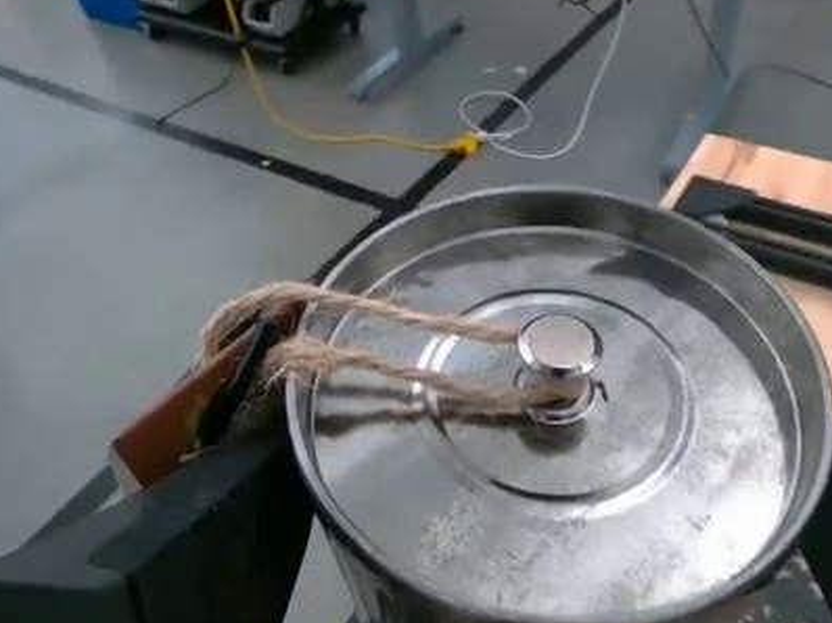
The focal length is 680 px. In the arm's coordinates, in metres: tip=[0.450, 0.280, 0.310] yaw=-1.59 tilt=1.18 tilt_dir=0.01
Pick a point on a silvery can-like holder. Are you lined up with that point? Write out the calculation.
Silvery can-like holder: pixel (548, 435)
Spot straight below the gripper: (555, 444)
Offset right in the picture ≈ -0.002 m
Offset up in the picture ≈ -0.008 m
Picture right, in the arm's axes = (cos(yaw), sin(yaw)) = (cos(-1.59), sin(-1.59)) = (-0.019, -1.000)
Picture up, in the arm's axes = (-sin(yaw), cos(yaw)) = (1.000, -0.019)
Move = offset right · picture right + offset up · picture up = -0.002 · (-0.019, -1.000) + (-0.008) · (1.000, -0.019) = (-0.008, 0.002) m
Goal = tip + move = (0.450, 0.280) + (-0.008, 0.002) = (0.442, 0.282) m
Length of the move = √((-0.008)² + 0.002²) = 0.008 m
Lined up (within 0.02 m)? 0.008 < 0.02, so yes
